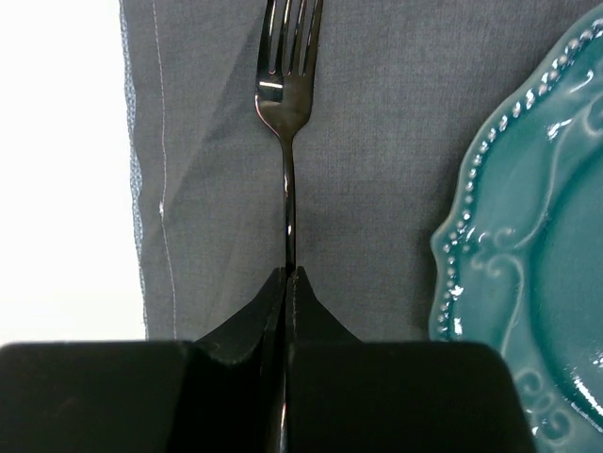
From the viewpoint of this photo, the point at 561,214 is 5.1in away.
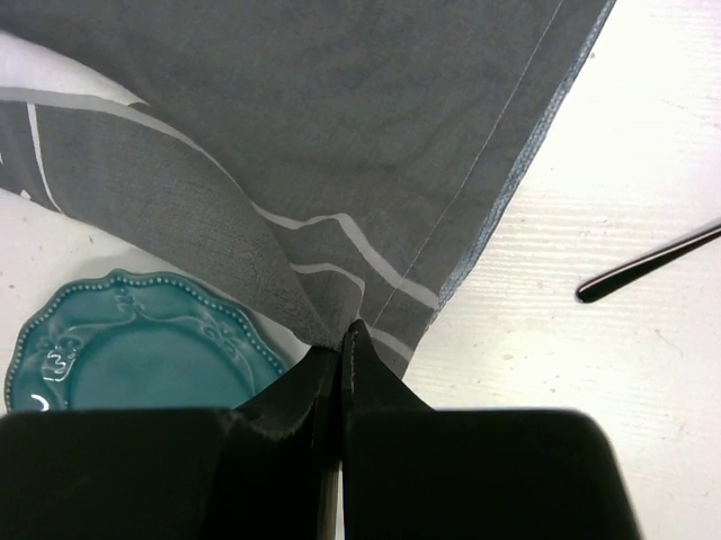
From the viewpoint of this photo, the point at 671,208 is 9.0in away.
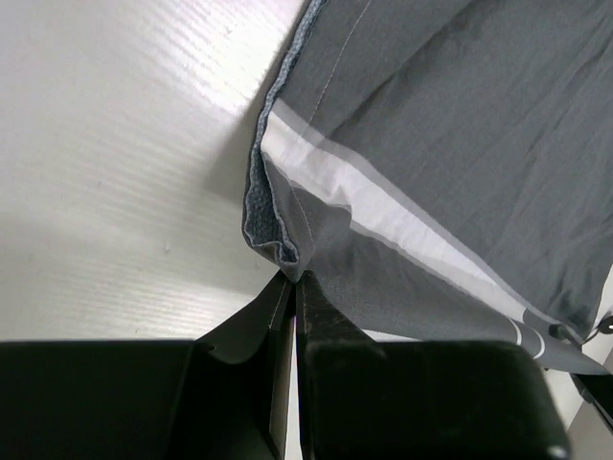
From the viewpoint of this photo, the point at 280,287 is 4.7in away.
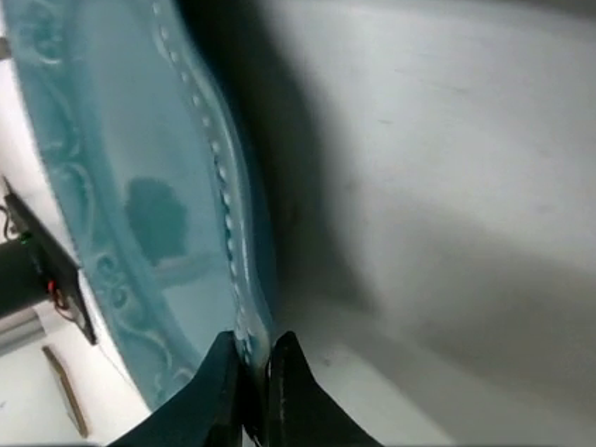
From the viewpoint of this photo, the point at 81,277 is 16.2in away.
